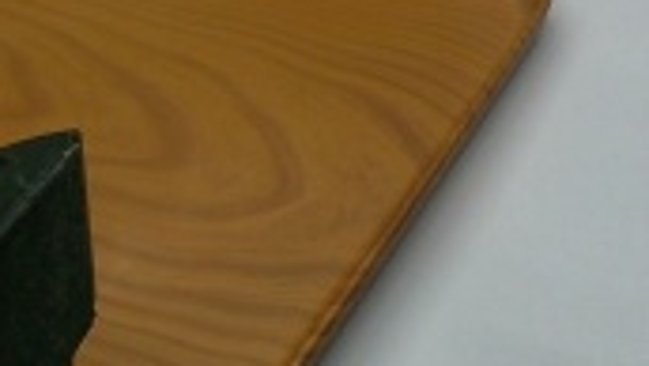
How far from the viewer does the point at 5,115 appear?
26.2 cm

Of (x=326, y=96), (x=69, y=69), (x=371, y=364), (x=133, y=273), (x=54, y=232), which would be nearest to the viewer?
(x=54, y=232)

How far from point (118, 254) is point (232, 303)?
36 millimetres

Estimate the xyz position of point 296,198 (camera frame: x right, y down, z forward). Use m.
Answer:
(-0.008, 0.004, 0.224)

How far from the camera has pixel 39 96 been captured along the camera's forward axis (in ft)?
0.88

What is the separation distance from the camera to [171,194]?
0.23m

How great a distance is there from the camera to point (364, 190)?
0.22 meters

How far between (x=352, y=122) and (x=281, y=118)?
0.02m

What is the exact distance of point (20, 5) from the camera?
0.32 meters

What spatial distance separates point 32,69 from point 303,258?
0.13 meters

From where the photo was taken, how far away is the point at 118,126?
25.4 cm

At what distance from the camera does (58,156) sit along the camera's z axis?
0.292ft

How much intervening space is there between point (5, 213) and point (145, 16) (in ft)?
0.78

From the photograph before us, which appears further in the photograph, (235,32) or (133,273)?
(235,32)

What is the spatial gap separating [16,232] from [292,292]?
12.5cm

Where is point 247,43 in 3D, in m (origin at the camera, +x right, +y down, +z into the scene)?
(-0.027, -0.049, 0.284)

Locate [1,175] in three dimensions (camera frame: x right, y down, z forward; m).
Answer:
(-0.033, -0.001, 0.085)

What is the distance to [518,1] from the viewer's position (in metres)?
0.29

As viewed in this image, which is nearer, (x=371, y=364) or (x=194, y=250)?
(x=371, y=364)

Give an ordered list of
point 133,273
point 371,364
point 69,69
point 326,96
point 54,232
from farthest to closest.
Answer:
point 69,69 → point 326,96 → point 133,273 → point 371,364 → point 54,232

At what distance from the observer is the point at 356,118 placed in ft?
0.81

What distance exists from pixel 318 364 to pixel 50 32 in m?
0.18

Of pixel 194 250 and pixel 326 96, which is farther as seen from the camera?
pixel 326 96
